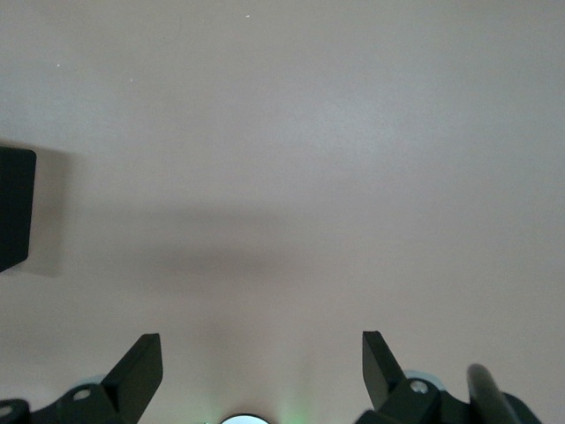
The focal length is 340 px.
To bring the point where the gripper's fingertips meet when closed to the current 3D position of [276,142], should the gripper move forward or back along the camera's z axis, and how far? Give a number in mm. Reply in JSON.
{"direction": "forward", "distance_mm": 468}

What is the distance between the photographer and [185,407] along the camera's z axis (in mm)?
720

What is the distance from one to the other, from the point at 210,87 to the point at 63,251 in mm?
439

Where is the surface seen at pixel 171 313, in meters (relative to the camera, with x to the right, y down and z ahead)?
(-0.229, 0.202, 0.690)

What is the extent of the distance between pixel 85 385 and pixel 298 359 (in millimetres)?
638

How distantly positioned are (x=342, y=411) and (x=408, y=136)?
1.870 ft

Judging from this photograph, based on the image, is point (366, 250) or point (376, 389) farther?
point (366, 250)

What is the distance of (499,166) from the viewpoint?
0.62m

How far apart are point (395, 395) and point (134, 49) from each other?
695mm

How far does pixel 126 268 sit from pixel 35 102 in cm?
35.7

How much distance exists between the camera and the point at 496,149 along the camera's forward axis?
2.029ft

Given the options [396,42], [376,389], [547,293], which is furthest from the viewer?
[547,293]

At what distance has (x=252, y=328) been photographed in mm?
688

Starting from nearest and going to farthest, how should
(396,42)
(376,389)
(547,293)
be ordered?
(376,389)
(396,42)
(547,293)

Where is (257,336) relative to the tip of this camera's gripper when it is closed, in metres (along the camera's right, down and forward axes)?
(-0.045, 0.188, 0.526)

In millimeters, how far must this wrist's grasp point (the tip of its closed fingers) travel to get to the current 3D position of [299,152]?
501

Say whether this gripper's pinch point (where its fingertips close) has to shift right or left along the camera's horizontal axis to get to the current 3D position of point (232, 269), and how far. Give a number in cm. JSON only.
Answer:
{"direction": "left", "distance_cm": 9.1}

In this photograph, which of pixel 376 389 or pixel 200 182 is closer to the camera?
pixel 376 389

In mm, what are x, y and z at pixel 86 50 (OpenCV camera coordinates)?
(-364, -298, 620)

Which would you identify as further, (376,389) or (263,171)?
(263,171)

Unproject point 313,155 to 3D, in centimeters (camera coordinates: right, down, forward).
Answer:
(5.4, -10.6, 63.3)

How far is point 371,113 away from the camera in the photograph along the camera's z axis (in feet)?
2.03

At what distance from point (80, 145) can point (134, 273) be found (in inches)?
10.53

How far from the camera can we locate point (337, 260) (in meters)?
0.66

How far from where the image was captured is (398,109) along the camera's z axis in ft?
2.02

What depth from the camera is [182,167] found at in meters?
0.65

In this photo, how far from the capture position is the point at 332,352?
27.13 inches
